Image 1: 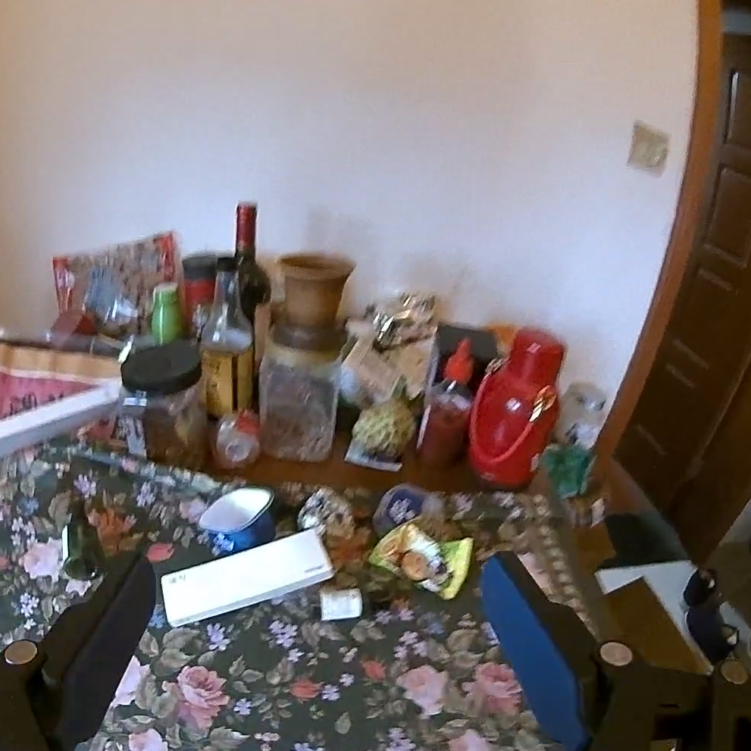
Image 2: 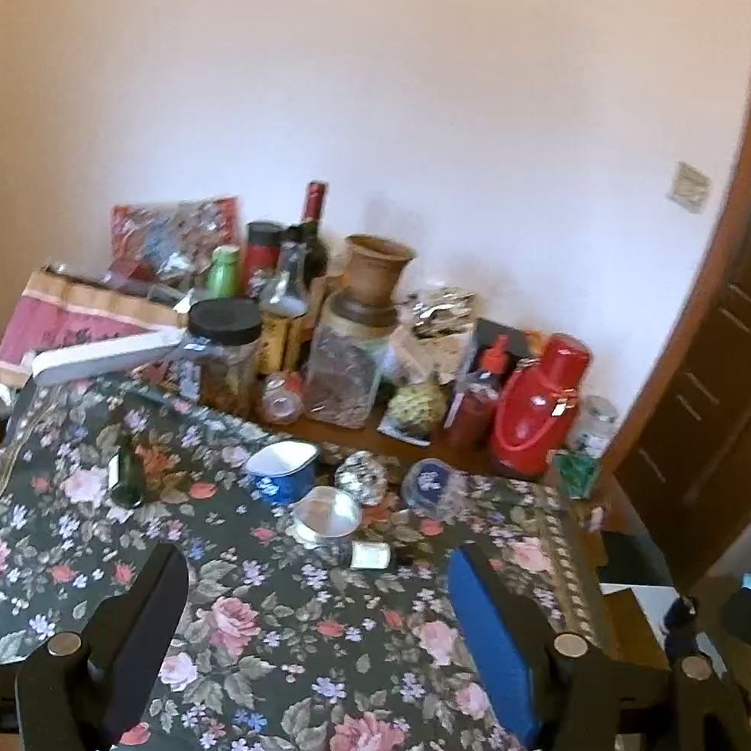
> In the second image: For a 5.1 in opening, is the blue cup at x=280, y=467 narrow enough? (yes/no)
Yes
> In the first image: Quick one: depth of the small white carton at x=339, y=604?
15.6 in
